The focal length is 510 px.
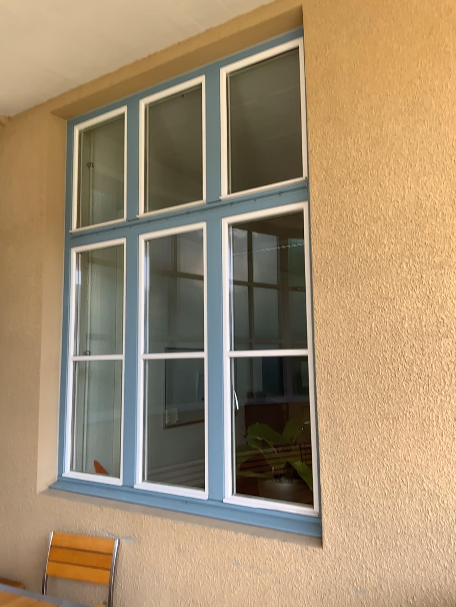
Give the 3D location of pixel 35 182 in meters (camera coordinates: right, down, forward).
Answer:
(-1.34, -0.80, 3.55)

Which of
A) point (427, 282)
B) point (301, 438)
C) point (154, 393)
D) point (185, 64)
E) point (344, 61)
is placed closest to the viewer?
point (427, 282)

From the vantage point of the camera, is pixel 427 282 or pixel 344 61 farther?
pixel 344 61

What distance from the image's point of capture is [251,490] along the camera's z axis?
105 inches

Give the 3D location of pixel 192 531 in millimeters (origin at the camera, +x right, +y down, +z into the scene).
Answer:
(-172, 1165, 2521)

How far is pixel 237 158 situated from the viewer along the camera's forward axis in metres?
4.38

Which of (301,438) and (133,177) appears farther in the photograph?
(133,177)

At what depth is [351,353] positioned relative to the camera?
7.12 ft

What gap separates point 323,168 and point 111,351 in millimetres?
2205

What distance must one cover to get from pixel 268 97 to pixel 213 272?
1.39 m

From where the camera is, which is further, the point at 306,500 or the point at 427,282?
the point at 306,500

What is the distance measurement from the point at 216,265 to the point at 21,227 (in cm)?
161

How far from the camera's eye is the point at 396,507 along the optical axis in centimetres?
200

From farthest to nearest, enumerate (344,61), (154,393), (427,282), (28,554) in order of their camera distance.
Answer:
(154,393) → (28,554) → (344,61) → (427,282)

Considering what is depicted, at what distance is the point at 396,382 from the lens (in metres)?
2.05

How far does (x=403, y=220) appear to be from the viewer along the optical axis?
82.8 inches

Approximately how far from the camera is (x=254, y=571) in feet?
7.59

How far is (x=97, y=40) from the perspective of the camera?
282cm

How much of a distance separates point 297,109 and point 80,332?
220cm

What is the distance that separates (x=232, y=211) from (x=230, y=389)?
3.17 ft

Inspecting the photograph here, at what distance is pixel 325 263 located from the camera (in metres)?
2.30

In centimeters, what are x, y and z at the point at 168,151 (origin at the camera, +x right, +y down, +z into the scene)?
(-50, -123, 431)

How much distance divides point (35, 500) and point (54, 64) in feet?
8.80
